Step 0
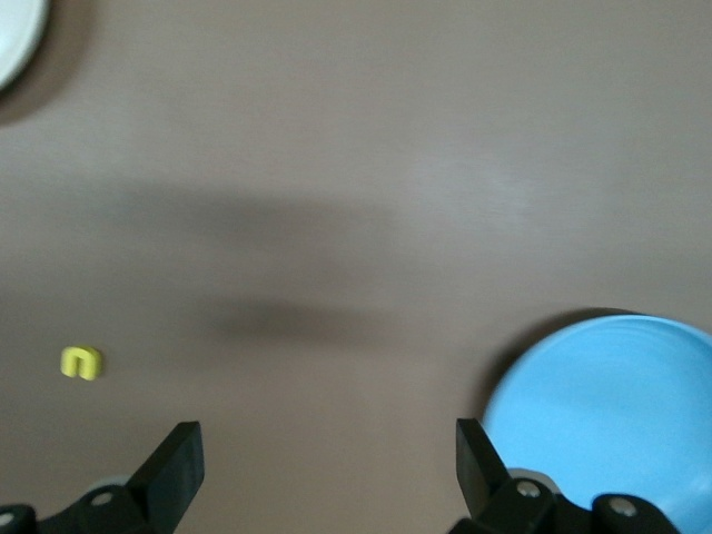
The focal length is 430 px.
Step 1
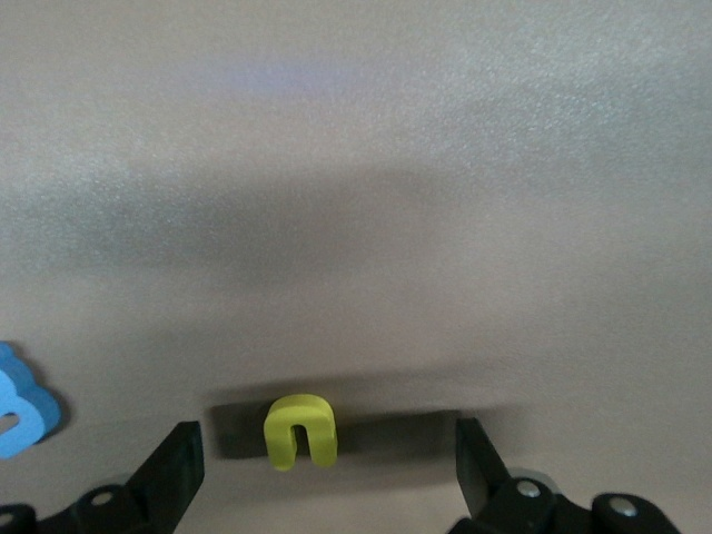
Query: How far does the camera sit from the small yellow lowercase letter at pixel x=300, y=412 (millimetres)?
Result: 141 millimetres
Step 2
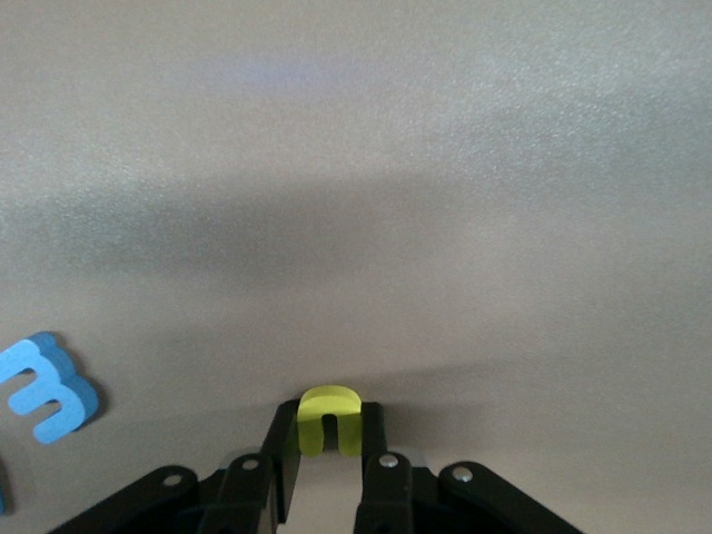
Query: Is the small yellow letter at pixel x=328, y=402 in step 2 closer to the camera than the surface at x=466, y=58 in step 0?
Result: yep
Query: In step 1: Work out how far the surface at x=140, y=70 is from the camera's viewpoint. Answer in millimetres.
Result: 126 millimetres
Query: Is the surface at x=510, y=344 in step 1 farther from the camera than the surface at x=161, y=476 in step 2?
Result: yep
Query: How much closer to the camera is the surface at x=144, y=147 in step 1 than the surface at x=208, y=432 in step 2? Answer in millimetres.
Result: 30 millimetres
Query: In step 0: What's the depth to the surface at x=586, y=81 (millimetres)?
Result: 296 millimetres
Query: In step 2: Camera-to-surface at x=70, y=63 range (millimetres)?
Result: 134 millimetres
